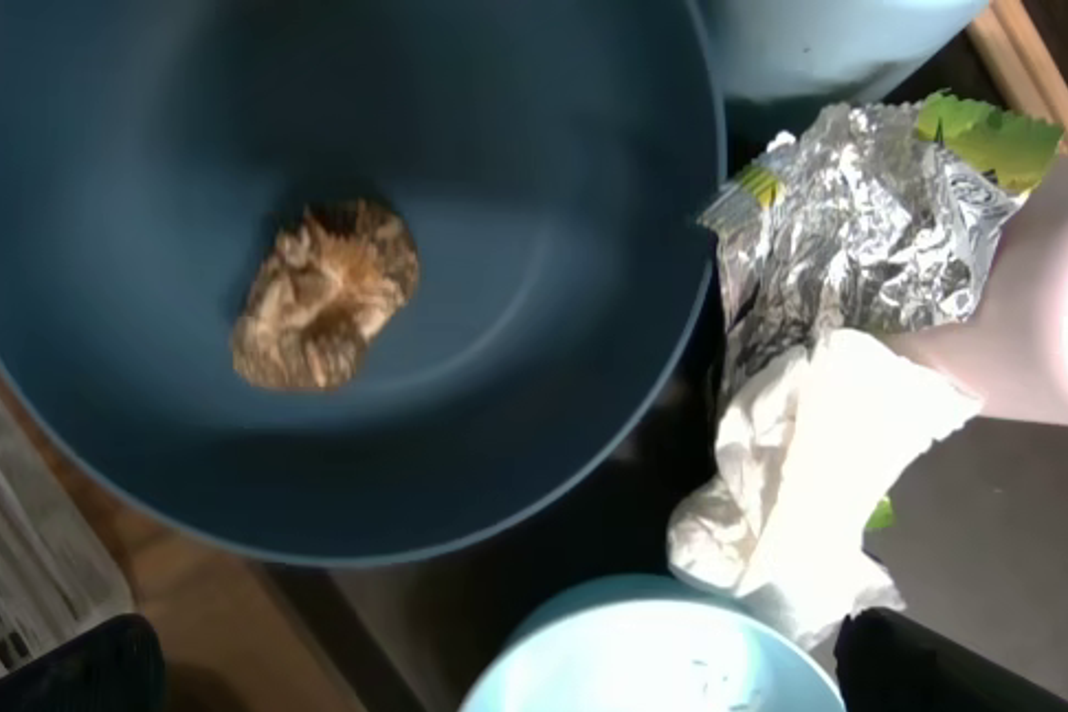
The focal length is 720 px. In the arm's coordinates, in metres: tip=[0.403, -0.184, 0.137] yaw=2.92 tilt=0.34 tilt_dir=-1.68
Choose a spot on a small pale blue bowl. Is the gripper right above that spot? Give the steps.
Small pale blue bowl: pixel (644, 693)
Where the gripper would land: (513, 477)
Error right in the picture ~ 0.044 m
Error up in the picture ~ -0.080 m
Picture right, in the arm's axes = (cos(yaw), sin(yaw)) = (cos(2.92), sin(2.92)) = (-0.976, 0.220)
Picture up, in the arm's axes = (-sin(yaw), cos(yaw)) = (-0.220, -0.976)
Move = error right * picture right + error up * picture up = 0.044 * (-0.976, 0.220) + (-0.080) * (-0.220, -0.976) = (-0.025, 0.088) m
New position = tip + move = (0.403, -0.184) + (-0.025, 0.088) = (0.378, -0.096) m
Distance to move = sqrt((-0.025)**2 + 0.088**2) = 0.091 m
Lined up (within 0.02 m)? 0.091 >= 0.02, so no
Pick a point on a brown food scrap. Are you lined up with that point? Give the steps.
Brown food scrap: pixel (337, 277)
Where the gripper would land: (513, 477)
Error right in the picture ~ -0.051 m
Error up in the picture ~ 0.055 m
Picture right, in the arm's axes = (cos(yaw), sin(yaw)) = (cos(2.92), sin(2.92)) = (-0.976, 0.220)
Picture up, in the arm's axes = (-sin(yaw), cos(yaw)) = (-0.220, -0.976)
Move = error right * picture right + error up * picture up = -0.051 * (-0.976, 0.220) + 0.055 * (-0.220, -0.976) = (0.038, -0.065) m
New position = tip + move = (0.403, -0.184) + (0.038, -0.065) = (0.441, -0.249) m
Distance to move = sqrt(0.038**2 + (-0.065)**2) = 0.075 m
Lined up (within 0.02 m)? 0.075 >= 0.02, so no
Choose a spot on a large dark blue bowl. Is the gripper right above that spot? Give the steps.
Large dark blue bowl: pixel (152, 119)
Where the gripper would land: (513, 477)
Error right in the picture ~ -0.109 m
Error up in the picture ~ 0.102 m
Picture right, in the arm's axes = (cos(yaw), sin(yaw)) = (cos(2.92), sin(2.92)) = (-0.976, 0.220)
Picture up, in the arm's axes = (-sin(yaw), cos(yaw)) = (-0.220, -0.976)
Move = error right * picture right + error up * picture up = -0.109 * (-0.976, 0.220) + 0.102 * (-0.220, -0.976) = (0.084, -0.124) m
New position = tip + move = (0.403, -0.184) + (0.084, -0.124) = (0.487, -0.308) m
Distance to move = sqrt(0.084**2 + (-0.124)**2) = 0.150 m
Lined up (within 0.02 m)? 0.150 >= 0.02, so no
